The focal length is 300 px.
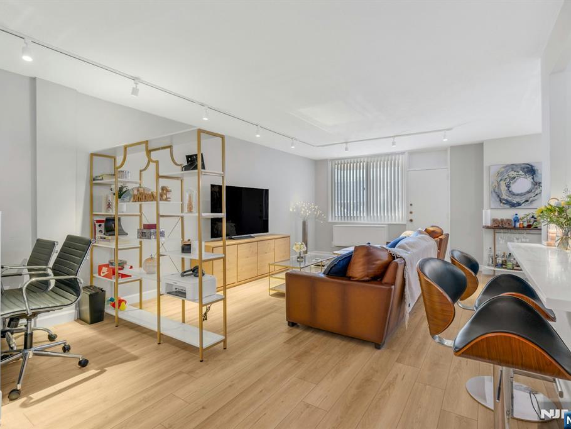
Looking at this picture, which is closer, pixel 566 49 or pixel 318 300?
pixel 566 49

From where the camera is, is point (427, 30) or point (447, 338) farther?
point (447, 338)

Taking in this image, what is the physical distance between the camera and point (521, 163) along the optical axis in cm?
565

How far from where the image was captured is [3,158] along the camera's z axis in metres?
2.88

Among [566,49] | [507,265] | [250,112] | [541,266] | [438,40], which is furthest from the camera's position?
[507,265]

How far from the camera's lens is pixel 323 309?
9.72 feet

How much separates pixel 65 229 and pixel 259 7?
10.0 ft

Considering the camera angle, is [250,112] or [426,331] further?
[250,112]

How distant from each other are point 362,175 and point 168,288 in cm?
584

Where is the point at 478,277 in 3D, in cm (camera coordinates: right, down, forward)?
(358, 116, 565)

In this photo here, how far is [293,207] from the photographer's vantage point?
7142mm

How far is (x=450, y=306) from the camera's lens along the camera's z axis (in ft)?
5.10

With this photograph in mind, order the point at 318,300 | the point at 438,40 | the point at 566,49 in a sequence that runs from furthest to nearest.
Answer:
the point at 318,300 → the point at 438,40 → the point at 566,49

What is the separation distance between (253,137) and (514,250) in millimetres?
4350

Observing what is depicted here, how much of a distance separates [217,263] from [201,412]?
282 centimetres

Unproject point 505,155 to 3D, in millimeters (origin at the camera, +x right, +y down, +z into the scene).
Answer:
(4155, -1111, 5771)

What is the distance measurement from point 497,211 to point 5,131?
24.4 feet

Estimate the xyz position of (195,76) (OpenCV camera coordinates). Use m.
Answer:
(-0.90, -1.36, 2.96)

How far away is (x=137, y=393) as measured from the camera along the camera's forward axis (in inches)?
80.0

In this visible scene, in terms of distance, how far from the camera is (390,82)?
10.3 ft

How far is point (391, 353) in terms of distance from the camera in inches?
104

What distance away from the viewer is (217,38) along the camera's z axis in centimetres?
232

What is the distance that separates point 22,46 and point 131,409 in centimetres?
292
